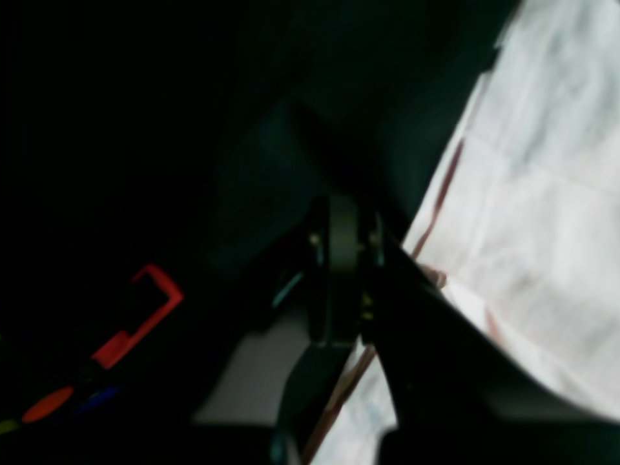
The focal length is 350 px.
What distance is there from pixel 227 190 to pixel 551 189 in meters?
0.185

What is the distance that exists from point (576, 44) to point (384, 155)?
0.146 m

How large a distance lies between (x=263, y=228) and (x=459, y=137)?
128mm

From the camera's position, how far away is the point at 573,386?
0.542 feet

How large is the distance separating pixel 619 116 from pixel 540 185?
0.222 ft

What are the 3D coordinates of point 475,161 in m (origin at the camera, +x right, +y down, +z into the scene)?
(0.097, -0.042, 0.199)

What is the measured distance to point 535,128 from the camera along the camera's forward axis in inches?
7.85

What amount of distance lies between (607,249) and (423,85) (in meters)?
0.137

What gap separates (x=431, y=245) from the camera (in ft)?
0.602

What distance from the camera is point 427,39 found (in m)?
0.204

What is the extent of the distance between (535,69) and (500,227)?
4.18 inches

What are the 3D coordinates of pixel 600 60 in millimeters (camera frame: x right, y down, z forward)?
(180, -107, 202)

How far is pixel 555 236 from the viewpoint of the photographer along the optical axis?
0.182 metres

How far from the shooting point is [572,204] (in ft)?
0.608

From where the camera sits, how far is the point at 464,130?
205 millimetres

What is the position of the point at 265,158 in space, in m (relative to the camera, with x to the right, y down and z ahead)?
(-0.025, -0.042, 0.203)

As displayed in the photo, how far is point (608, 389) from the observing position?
0.162m

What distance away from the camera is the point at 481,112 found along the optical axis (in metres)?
0.206
